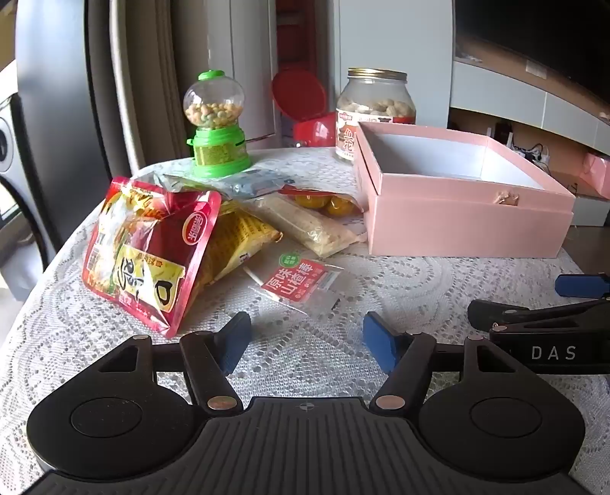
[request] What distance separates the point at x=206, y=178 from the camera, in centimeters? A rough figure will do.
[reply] 37 cm.
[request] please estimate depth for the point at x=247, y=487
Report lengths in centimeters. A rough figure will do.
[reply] 4 cm.
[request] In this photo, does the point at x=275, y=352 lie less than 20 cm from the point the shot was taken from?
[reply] Yes.
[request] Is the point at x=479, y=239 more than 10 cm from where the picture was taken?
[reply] Yes.
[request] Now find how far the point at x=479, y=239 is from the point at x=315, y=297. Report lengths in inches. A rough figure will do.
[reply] 6 in.
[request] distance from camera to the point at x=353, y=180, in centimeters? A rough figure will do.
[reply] 34 cm.
